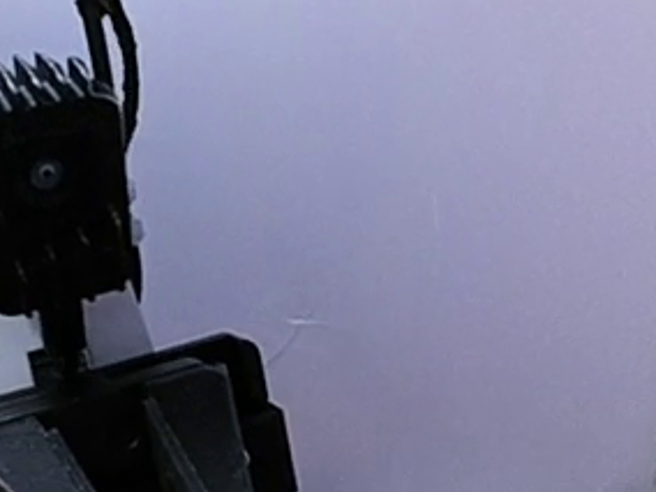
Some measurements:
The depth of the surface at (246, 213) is 69.6 cm.
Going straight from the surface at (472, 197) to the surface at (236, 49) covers 26.6 cm.
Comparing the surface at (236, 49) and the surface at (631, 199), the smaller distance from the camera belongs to the surface at (236, 49).
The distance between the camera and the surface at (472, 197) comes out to 75.2 cm.
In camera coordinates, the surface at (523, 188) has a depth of 76.5 cm.
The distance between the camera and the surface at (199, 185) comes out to 68.0 cm.
